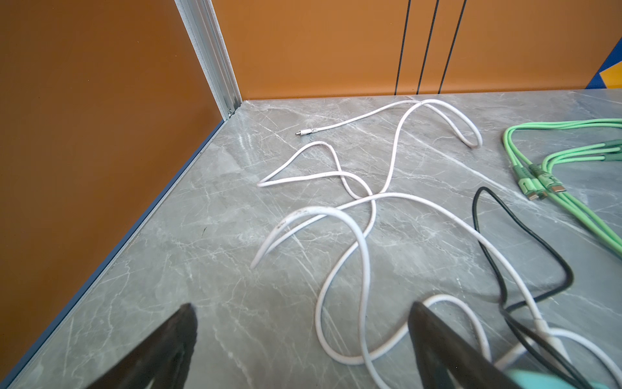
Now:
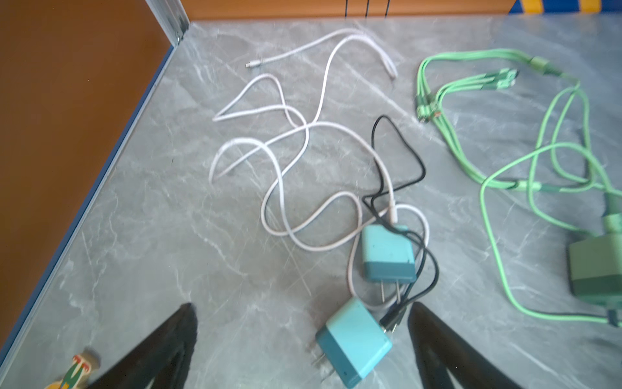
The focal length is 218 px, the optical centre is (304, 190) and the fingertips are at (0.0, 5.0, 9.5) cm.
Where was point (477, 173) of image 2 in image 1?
out of view
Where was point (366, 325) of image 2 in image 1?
out of view
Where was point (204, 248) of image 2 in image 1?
[227, 370]
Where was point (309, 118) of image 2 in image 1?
[374, 187]
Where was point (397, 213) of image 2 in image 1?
[564, 349]
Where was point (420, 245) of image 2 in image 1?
out of view
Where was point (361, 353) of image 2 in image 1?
out of view
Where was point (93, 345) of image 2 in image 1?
out of view
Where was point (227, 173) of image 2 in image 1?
[270, 252]
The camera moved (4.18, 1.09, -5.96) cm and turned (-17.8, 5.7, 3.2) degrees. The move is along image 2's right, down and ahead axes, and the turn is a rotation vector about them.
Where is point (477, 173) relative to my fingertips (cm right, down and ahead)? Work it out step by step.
In image 1: out of view, so can't triangulate
Estimated depth ≈ 22.8 cm
Right of the camera ≈ 18.1 cm
Down from the camera ≈ -1.6 cm
Offset = (right, down, depth) - fingertips = (18.1, -1.6, 22.8) - (0.0, 5.0, 9.5) = (18.1, -6.6, 13.3) cm
Would the fingertips close on that exact spot? no
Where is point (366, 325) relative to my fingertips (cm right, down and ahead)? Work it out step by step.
In image 1: out of view, so can't triangulate
Estimated depth ≈ 16.6 cm
Right of the camera ≈ 4.7 cm
Down from the camera ≈ 9.6 cm
Offset = (right, down, depth) - fingertips = (4.7, 9.6, 16.6) - (0.0, 5.0, 9.5) = (4.7, 4.6, 7.1) cm
Would the fingertips close on that exact spot? no
